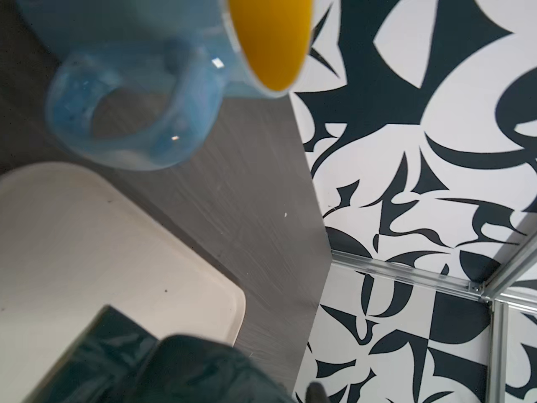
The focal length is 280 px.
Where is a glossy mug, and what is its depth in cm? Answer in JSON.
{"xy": [204, 49], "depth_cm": 10.1}
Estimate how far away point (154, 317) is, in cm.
23.6
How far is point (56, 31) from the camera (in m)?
0.124
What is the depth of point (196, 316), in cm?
28.8
